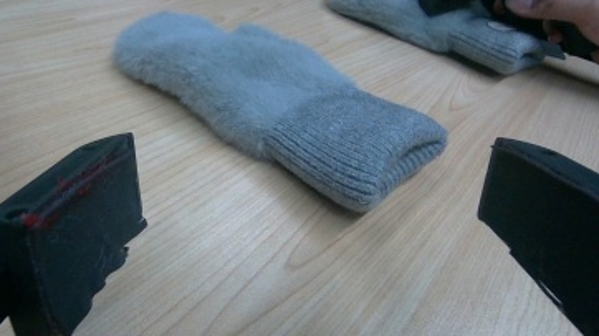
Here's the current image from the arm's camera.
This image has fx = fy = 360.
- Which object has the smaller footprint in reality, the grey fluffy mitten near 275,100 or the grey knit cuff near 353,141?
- the grey knit cuff
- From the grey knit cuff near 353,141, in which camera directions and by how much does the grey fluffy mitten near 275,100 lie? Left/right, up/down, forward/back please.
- 0.037 meters left, 0.023 meters up, 0.037 meters forward
